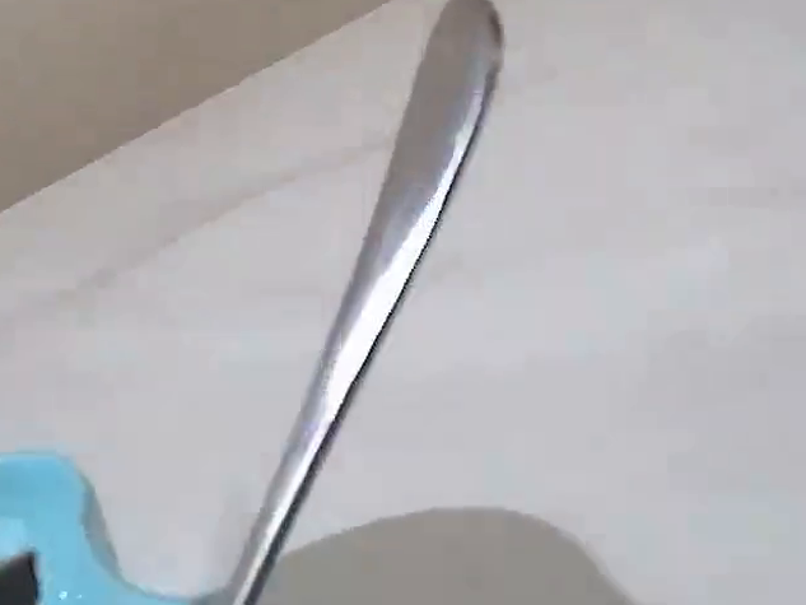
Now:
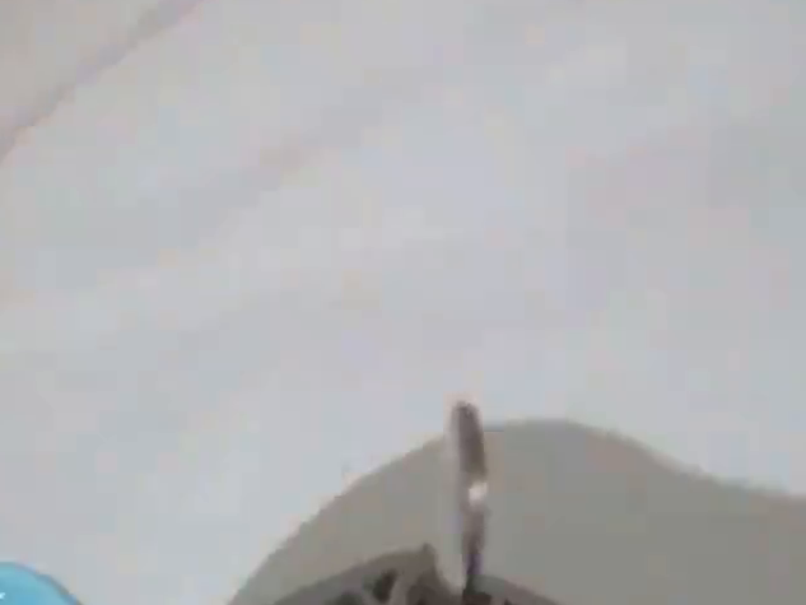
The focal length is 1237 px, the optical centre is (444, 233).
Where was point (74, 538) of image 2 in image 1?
[135, 510]
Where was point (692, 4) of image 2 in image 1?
[798, 233]
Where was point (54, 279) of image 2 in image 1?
[216, 315]
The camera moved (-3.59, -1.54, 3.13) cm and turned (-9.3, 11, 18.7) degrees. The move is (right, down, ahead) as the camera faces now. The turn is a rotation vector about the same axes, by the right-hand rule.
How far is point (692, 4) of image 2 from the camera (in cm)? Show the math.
Match in image 1: (798, 233)
Lens distortion: small
Without the rotation = (798, 233) rotated by (9.3, -11, -18.7) degrees = (509, -38)
Parallax in x = 509 − 692 = -183 px
Pixels from centre = 509 − 444 = 65 px
Depth = (focal length × move right − pixels from centre × move ahead) / parallax = (1237 × (-3.59) − 65 × 3.13) / (-183) = (-4440.83 − 203.45) / (-183) = -4644.28 / (-183) = 25.4 cm
